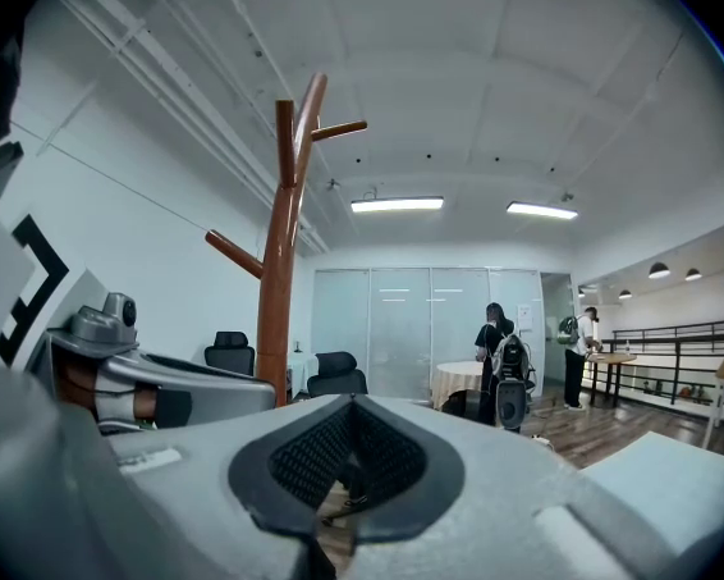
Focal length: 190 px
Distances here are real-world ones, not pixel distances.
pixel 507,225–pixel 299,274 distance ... 4.26m
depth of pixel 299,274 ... 3.50m
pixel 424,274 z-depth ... 3.44m
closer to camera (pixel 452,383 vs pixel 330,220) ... Pixel 452,383
